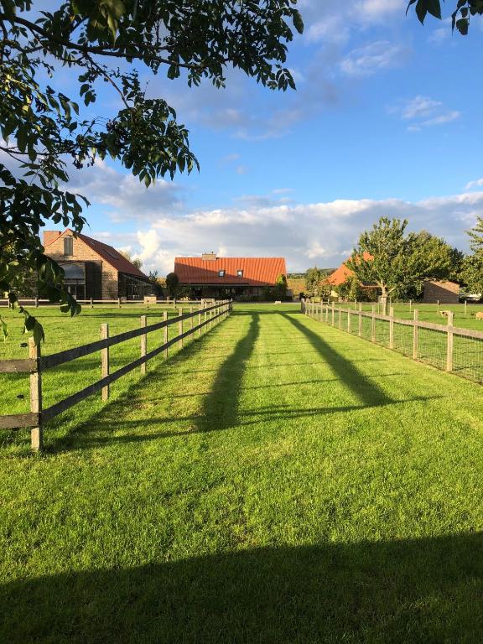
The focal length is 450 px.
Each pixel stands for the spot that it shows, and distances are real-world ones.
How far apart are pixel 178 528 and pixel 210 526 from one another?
0.78ft

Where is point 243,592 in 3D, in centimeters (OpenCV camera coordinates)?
(1, 157, 261)

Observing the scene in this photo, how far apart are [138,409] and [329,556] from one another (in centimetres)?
409

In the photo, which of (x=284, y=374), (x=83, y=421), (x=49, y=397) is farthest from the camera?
(x=284, y=374)

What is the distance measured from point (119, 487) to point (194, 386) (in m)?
4.07

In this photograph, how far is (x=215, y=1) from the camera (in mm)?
3494

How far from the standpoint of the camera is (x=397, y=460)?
451 cm

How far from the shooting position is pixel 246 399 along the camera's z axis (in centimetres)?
702

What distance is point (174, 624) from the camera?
7.72 feet

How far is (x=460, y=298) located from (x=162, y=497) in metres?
80.5

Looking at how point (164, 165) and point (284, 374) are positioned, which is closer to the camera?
point (164, 165)

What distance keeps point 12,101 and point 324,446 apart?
4.17 m

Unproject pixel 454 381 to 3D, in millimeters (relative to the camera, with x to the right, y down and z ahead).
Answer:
(3901, 1100, 8273)

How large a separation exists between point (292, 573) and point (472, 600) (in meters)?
1.01

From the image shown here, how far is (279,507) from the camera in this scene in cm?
356

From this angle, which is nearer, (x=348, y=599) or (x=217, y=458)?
(x=348, y=599)

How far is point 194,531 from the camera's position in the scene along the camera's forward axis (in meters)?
3.22

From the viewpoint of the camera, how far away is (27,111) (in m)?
2.98

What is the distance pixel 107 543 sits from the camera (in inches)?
121

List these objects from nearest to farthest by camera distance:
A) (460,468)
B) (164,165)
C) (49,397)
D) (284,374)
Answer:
(164,165) < (460,468) < (49,397) < (284,374)

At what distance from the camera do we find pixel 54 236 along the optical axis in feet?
173

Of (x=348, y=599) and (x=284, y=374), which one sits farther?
(x=284, y=374)

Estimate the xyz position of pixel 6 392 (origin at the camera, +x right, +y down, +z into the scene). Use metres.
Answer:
(-3.82, 1.15, 7.32)
